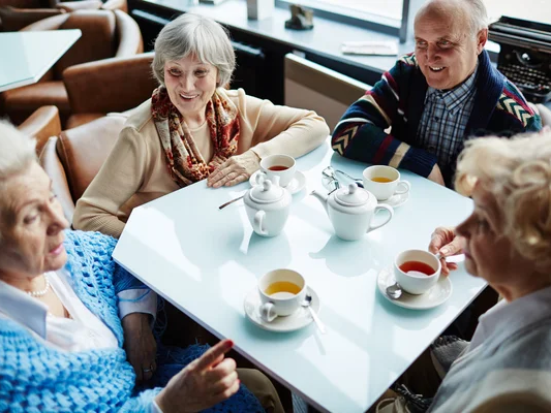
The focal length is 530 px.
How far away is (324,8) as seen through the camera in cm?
349

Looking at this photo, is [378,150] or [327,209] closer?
[327,209]

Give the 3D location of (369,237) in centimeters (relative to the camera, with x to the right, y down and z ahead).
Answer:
(27, 9, 149)

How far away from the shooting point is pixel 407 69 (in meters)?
1.86

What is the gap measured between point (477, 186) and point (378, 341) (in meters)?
0.42

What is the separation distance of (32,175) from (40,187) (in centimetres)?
3

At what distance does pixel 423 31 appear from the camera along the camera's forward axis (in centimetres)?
168

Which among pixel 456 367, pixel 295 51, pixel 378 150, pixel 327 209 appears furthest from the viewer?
pixel 295 51

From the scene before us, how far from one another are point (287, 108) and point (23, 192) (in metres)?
1.21

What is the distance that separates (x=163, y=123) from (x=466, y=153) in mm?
1113

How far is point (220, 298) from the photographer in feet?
4.28

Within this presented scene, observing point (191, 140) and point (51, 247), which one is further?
point (191, 140)

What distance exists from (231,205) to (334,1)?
7.98ft

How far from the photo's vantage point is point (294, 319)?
121 cm

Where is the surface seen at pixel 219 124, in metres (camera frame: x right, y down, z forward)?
(-0.20, -0.30, 1.93)

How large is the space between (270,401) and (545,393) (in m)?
0.83

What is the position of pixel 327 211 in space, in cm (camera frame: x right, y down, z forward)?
(14, 1, 147)

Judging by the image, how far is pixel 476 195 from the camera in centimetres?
95

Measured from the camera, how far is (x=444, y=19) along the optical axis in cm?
163

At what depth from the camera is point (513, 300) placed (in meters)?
0.95

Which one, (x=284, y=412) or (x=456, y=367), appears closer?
(x=456, y=367)

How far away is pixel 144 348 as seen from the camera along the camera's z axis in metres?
1.45

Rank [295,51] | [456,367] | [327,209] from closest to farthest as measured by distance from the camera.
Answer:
1. [456,367]
2. [327,209]
3. [295,51]
